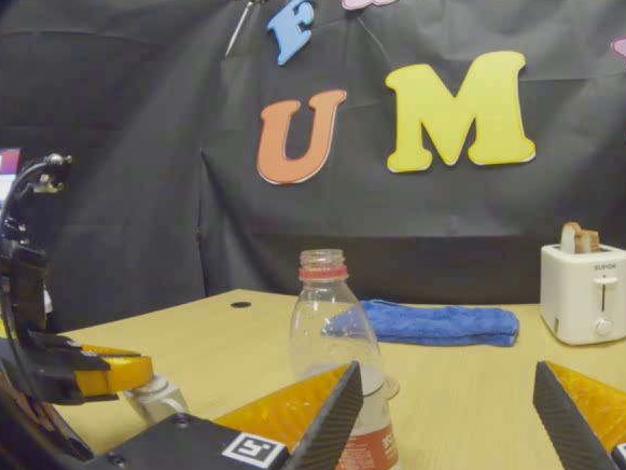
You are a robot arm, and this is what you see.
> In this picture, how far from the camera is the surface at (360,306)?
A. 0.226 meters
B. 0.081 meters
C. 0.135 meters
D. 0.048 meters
A
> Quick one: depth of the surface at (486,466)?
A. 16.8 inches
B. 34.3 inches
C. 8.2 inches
C
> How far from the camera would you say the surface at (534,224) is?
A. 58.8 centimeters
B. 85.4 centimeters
A
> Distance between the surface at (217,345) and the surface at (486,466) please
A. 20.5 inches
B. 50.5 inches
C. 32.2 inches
A
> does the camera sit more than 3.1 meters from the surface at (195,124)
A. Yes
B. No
B
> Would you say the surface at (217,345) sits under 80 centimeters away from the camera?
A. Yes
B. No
A
